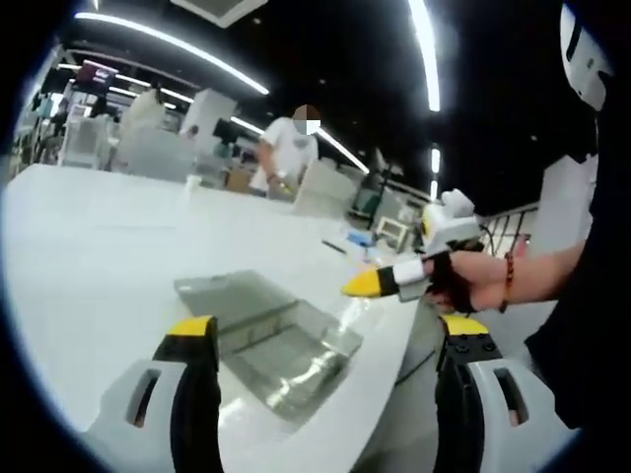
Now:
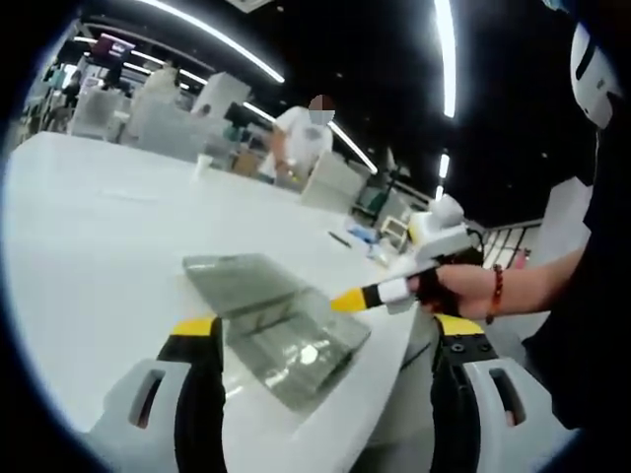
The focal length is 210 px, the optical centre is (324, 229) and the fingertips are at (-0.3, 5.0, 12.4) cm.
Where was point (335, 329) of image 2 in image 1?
[327, 339]
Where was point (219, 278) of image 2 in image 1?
[209, 297]
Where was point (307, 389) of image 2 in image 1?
[299, 398]
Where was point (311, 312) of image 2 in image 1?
[302, 324]
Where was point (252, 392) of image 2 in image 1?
[245, 403]
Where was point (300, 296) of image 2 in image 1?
[291, 309]
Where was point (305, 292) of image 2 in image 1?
[296, 305]
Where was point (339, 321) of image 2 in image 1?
[331, 331]
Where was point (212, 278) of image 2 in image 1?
[203, 298]
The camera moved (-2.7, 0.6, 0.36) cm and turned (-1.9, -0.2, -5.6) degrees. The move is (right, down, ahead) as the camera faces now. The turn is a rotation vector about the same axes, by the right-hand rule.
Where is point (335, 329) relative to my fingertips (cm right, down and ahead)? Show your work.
In image 1: (327, 339)
Lens distortion: too large to triangulate
Depth ≈ 29.6 cm
Right of the camera ≈ 1.7 cm
Down from the camera ≈ 15.4 cm
Offset = (right, down, depth) - fingertips = (1.7, 15.4, 29.6) - (-0.3, 5.0, 12.4) = (2.0, 10.4, 17.2) cm
Would closing now pinch that exact spot? no
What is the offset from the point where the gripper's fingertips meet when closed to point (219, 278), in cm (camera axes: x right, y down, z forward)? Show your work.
In image 1: (209, 297)
Lens distortion: too large to triangulate
Depth ≈ 25.6 cm
Right of the camera ≈ -14.4 cm
Down from the camera ≈ 6.7 cm
Offset = (right, down, depth) - fingertips = (-14.4, 6.7, 25.6) - (-0.3, 5.0, 12.4) = (-14.1, 1.7, 13.2) cm
Would closing now pinch that exact spot? no
